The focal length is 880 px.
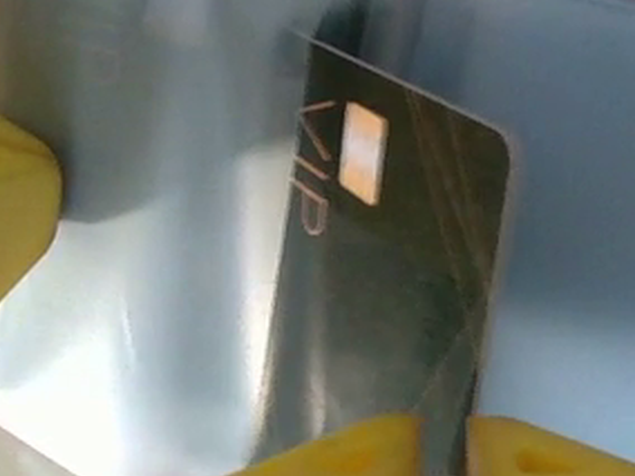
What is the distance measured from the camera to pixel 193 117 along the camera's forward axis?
0.431ft

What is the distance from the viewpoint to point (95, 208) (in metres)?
0.14

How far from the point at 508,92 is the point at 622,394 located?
4.6cm

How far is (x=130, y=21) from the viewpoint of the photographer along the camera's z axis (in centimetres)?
13.1

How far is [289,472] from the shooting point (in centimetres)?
8.0

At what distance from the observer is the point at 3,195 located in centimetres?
12.8

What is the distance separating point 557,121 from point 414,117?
31mm

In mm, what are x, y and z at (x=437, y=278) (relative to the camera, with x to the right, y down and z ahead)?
(13, 4, 96)

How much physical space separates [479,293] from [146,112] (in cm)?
6.4

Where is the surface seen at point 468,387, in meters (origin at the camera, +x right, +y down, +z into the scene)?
(0.017, 0.016, 0.097)

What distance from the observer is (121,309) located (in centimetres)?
15.0

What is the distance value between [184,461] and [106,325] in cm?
2.7

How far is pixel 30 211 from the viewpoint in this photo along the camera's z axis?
5.36 inches

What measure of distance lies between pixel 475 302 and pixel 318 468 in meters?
0.02

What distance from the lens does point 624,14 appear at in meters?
0.11

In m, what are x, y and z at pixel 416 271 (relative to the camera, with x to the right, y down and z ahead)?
(0.011, 0.004, 0.098)

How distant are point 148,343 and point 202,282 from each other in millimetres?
17

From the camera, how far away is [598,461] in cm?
7.8
